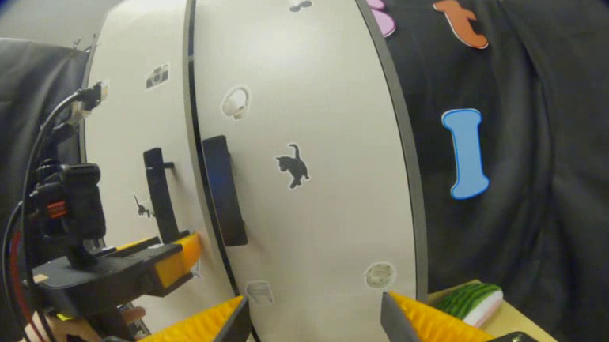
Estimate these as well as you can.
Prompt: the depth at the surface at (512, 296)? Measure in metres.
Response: The surface at (512, 296) is at a depth of 0.644 metres.

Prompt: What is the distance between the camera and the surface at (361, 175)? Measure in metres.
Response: The surface at (361, 175) lies at roughly 0.294 metres from the camera.

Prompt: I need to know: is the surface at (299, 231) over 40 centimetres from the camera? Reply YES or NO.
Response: NO.

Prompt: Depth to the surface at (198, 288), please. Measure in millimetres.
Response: In this image, the depth of the surface at (198, 288) is roughly 264 millimetres.

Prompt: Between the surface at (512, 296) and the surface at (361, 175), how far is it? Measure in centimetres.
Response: The distance of the surface at (361, 175) from the surface at (512, 296) is about 102.5 centimetres.

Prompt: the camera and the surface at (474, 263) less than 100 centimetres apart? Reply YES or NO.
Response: YES.

